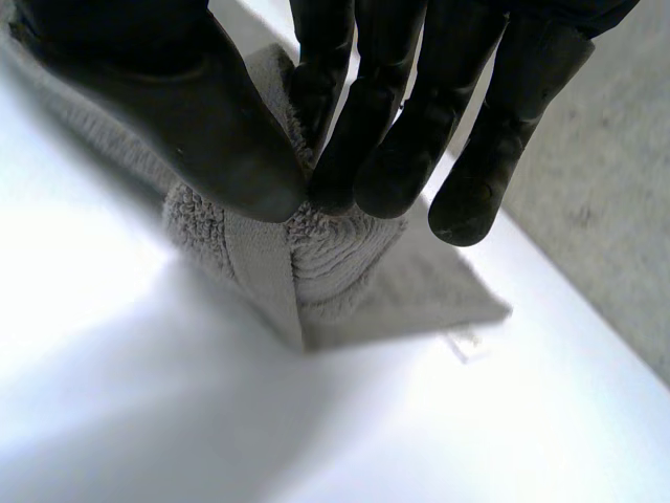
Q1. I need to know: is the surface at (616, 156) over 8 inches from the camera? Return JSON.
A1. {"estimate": true}

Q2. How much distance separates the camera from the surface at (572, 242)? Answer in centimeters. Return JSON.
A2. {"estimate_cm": 55.7}

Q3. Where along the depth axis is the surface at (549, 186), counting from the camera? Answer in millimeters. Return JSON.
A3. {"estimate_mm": 570}

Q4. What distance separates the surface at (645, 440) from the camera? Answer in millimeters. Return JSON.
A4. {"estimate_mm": 396}

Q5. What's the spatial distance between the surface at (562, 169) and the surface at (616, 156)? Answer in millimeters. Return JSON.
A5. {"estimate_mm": 62}

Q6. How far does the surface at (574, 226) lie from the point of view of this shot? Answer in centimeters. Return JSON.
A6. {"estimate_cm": 55.4}

